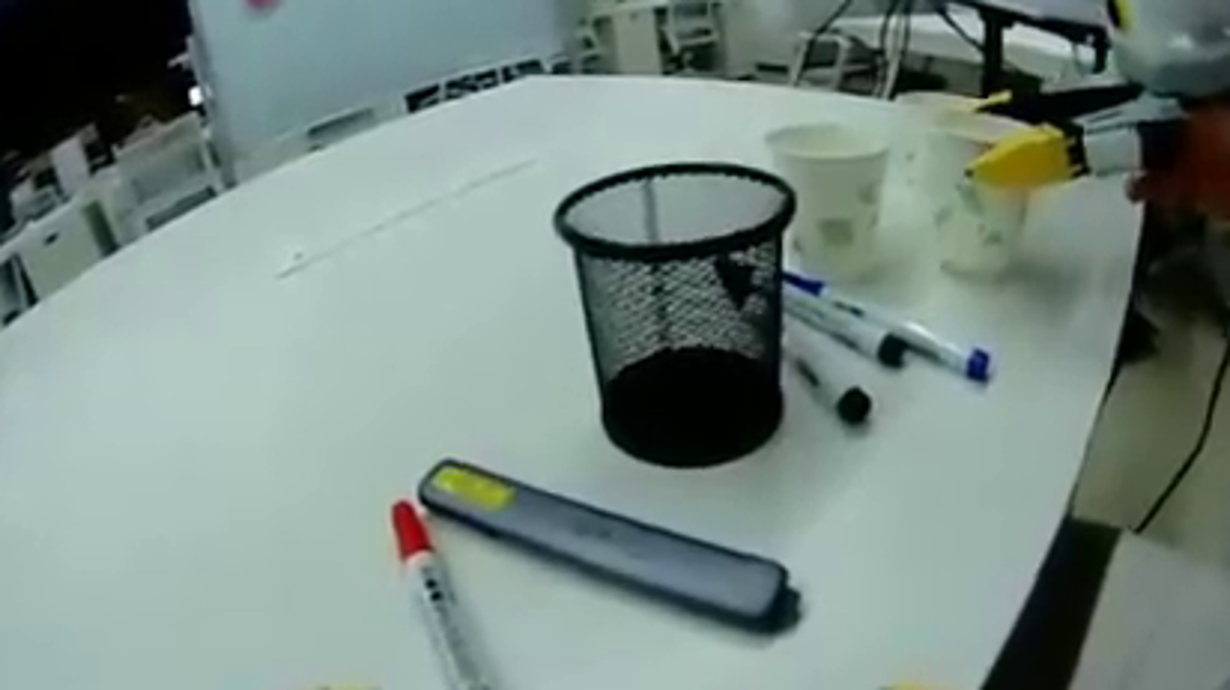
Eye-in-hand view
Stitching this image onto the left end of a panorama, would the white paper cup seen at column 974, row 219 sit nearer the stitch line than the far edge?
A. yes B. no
A
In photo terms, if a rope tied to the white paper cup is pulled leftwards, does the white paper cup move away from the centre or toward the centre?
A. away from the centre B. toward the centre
B
